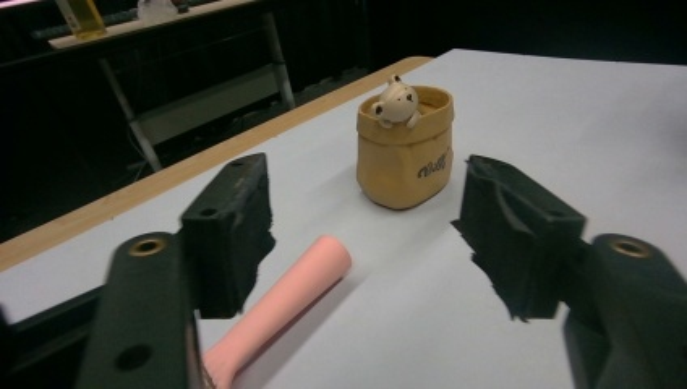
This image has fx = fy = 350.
Tell me if the tan pouch at column 405, row 149 is beyond 200 mm from the camera.
[A] Yes [B] No
Answer:
A
How far is the point at column 211, row 140 from me, looking through this camera?
[A] 1870 mm [B] 1326 mm
Answer:
A
Does the handle at column 279, row 302 or the point at column 590, row 98 sit farther from the camera?
[A] the point at column 590, row 98 [B] the handle at column 279, row 302
Answer:
A
The point at column 349, row 109 is it farther from camera than the point at column 119, row 218?
[A] No [B] Yes
Answer:
B
How far off is the point at column 190, row 122 from whoever took this picture?
[A] 3002 mm [B] 1620 mm
Answer:
B
Distance from the tan pouch at column 405, row 149 to the handle at column 279, row 302?
[A] 242 mm [B] 139 mm
Answer:
B
From where this photo was taken, how far away is the point at column 473, row 370?
[A] 125 mm [B] 178 mm
Answer:
B
